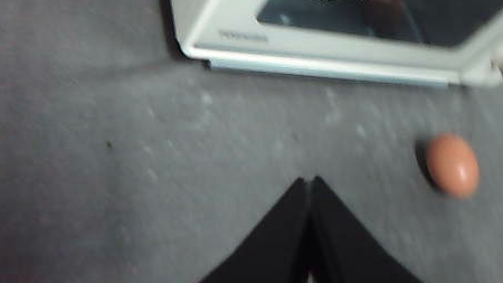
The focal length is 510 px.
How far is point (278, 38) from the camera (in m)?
0.401
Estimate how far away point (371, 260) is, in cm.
8.1
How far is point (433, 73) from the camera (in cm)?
52.0
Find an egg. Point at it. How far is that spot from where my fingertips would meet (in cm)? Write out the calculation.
Where the fingertips would meet: pixel (314, 190), depth ≈ 12.3 cm
Egg: pixel (453, 166), depth ≈ 45.8 cm
Ahead = object depth - fingertip depth = 45.8 - 12.3 = 33.5 cm
Right of the fingertips ≈ 12.8 cm
Down from the fingertips ≈ 5.8 cm
Total distance = sqrt(ahead^2 + right^2 + down^2) = sqrt(33.5^2 + 12.8^2 + 5.8^2) = 36.3 cm
